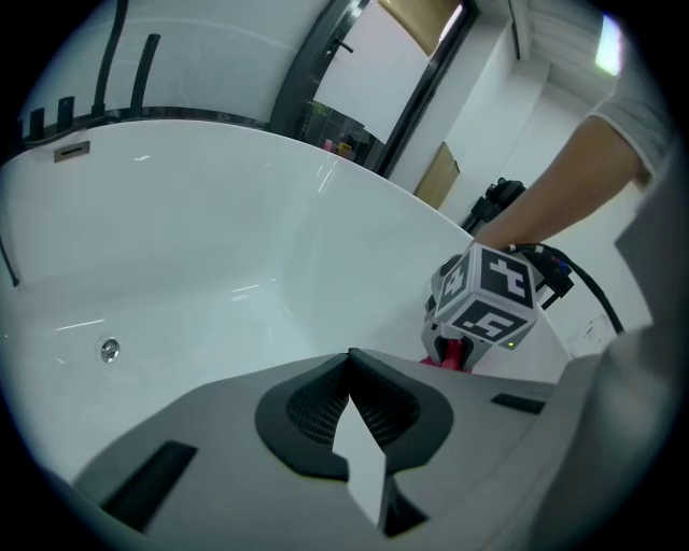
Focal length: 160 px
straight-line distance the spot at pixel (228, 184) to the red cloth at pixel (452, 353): 558 mm
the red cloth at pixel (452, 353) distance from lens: 223 mm
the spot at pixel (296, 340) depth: 424 mm
